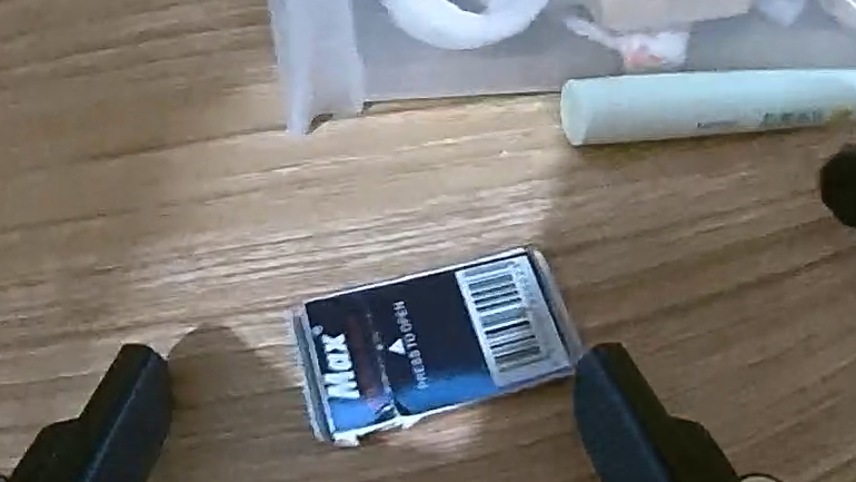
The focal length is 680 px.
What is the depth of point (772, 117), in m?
0.153
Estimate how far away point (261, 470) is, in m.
0.113
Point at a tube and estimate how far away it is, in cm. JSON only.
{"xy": [726, 104], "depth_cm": 15.0}
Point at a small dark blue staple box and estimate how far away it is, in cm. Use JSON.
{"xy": [437, 345], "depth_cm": 12.0}
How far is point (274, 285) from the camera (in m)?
0.135
